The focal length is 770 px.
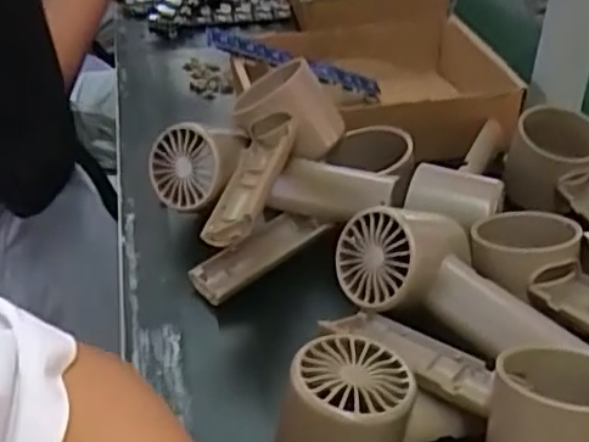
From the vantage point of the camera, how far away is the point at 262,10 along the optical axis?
862 mm

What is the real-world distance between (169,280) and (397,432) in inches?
7.58

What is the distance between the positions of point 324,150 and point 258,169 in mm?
60

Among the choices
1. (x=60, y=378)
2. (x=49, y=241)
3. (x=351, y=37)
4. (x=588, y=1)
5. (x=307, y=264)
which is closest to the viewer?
(x=60, y=378)

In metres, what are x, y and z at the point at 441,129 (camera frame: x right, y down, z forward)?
(0.108, -0.067, 0.564)

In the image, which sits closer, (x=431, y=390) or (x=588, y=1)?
(x=431, y=390)

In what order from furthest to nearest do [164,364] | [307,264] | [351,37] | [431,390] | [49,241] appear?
[49,241] > [351,37] > [307,264] > [164,364] > [431,390]

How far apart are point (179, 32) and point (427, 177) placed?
17.97 inches

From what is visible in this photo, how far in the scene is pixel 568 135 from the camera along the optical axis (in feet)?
1.687

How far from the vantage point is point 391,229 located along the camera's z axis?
400mm

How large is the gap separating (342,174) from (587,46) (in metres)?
0.239

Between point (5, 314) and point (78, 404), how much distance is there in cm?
4.6

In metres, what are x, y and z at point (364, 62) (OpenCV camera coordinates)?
(0.065, -0.145, 0.714)

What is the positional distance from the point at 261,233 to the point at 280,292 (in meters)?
0.047

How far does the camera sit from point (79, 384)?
29.3cm

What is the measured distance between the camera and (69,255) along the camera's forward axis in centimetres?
84.4

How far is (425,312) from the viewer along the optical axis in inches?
15.79

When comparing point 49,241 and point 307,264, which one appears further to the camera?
point 49,241

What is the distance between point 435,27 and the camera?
720 mm

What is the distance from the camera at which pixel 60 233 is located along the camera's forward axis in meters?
0.843

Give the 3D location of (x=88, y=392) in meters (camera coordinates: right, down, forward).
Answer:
(-0.077, 0.065, 0.292)

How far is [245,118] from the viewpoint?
0.482 m

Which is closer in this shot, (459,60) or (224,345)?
(224,345)
